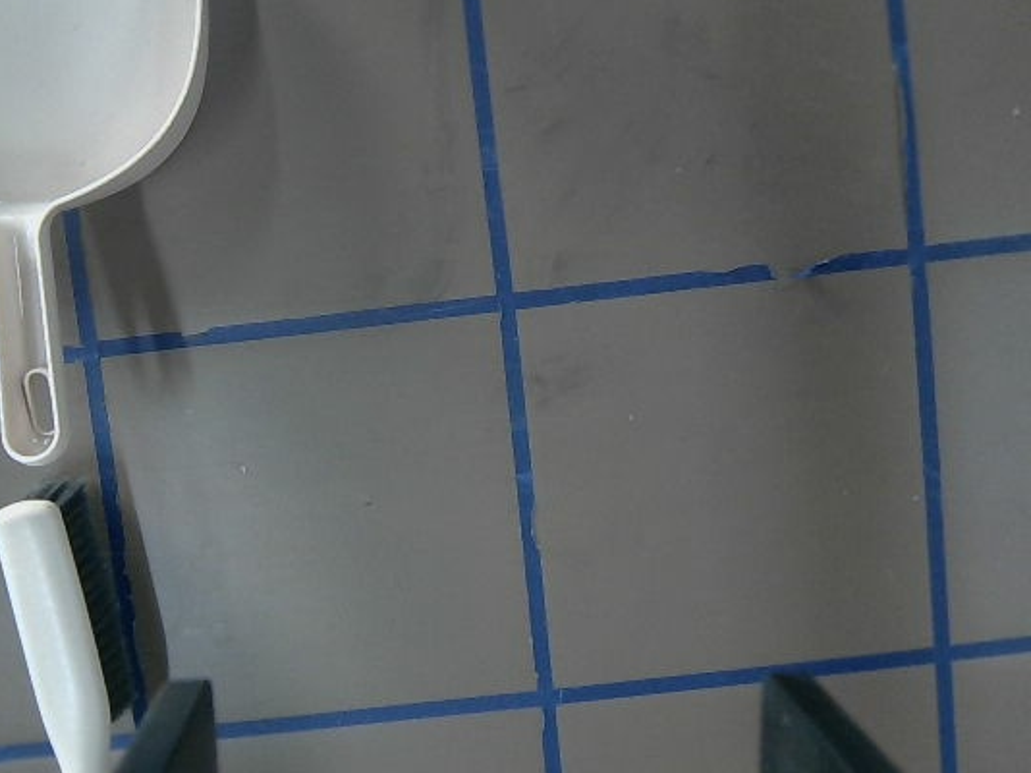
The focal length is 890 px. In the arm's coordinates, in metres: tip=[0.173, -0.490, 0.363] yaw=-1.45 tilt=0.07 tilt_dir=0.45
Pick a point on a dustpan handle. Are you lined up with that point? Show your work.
Dustpan handle: at (24, 333)
Spot straight below the gripper: (454, 453)
Error right in the image ≈ -0.222 m
Error up in the image ≈ 0.073 m
Image right, in the arm's axes = (cos(yaw), sin(yaw)) = (cos(-1.45), sin(-1.45)) = (0.121, -0.993)
Image up, in the arm's axes = (-sin(yaw), cos(yaw)) = (0.993, 0.121)
Move = error right · image right + error up · image up = -0.222 · (0.121, -0.993) + 0.073 · (0.993, 0.121) = (0.046, 0.229) m
Target = tip + move = (0.173, -0.490) + (0.046, 0.229) = (0.219, -0.261) m
Distance to move = √(0.046² + 0.229²) = 0.234 m
Lined up (within 0.02 m)? 0.234 ≥ 0.02, so no
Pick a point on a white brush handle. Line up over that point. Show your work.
White brush handle: at (29, 530)
Spot straight below the gripper: (454, 453)
Error right in the image ≈ -0.226 m
Error up in the image ≈ -0.031 m
Image right, in the arm's axes = (cos(yaw), sin(yaw)) = (cos(-1.45), sin(-1.45)) = (0.121, -0.993)
Image up, in the arm's axes = (-sin(yaw), cos(yaw)) = (0.993, 0.121)
Move = error right · image right + error up · image up = -0.226 · (0.121, -0.993) + (-0.031) · (0.993, 0.121) = (-0.058, 0.221) m
Target = tip + move = (0.173, -0.490) + (-0.058, 0.221) = (0.115, -0.269) m
Distance to move = √((-0.058)² + 0.221²) = 0.228 m
Already lined up (within 0.02 m)? 0.228 ≥ 0.02, so no
